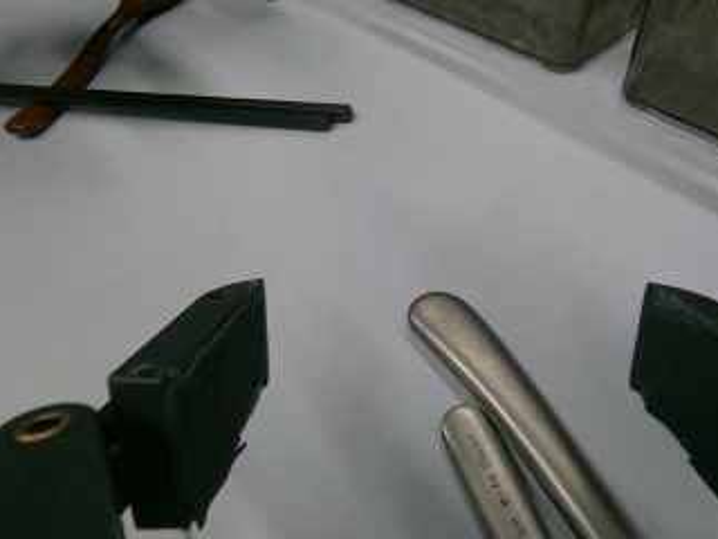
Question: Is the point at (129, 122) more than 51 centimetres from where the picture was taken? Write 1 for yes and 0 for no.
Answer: 0

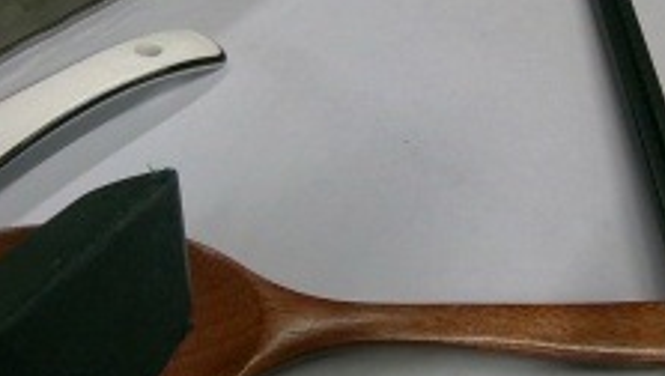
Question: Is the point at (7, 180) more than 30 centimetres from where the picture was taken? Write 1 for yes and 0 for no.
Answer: 0

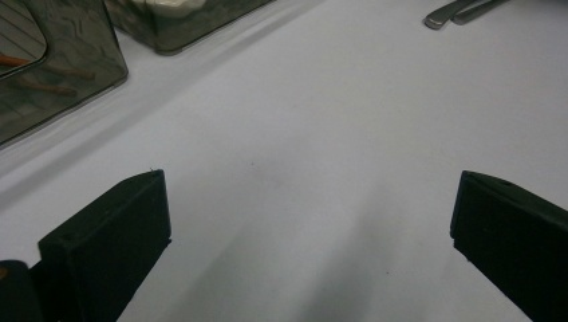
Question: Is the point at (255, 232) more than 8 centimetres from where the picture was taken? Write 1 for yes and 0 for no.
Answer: 1

